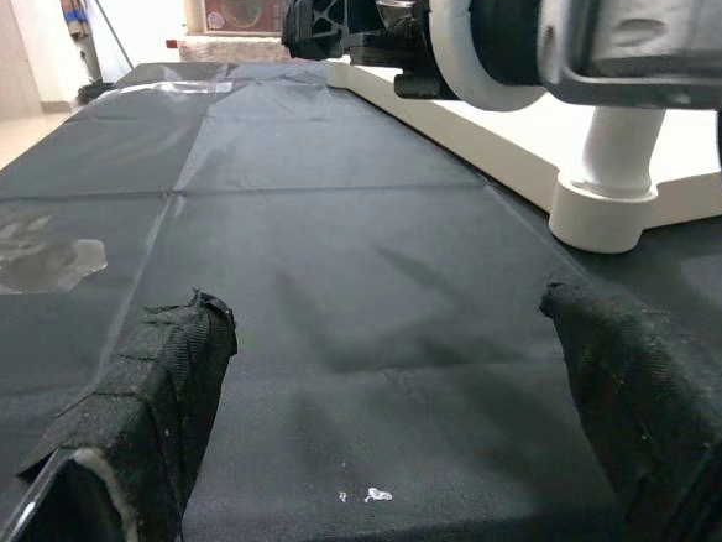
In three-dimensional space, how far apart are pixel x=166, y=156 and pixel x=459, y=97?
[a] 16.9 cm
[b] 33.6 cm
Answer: [b] 33.6 cm
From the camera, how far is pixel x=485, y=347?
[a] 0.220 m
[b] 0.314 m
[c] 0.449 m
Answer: [a] 0.220 m
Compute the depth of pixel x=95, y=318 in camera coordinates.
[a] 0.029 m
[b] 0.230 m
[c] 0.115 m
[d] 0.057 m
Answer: [b] 0.230 m
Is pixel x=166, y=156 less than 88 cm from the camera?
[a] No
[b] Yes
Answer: [b] Yes
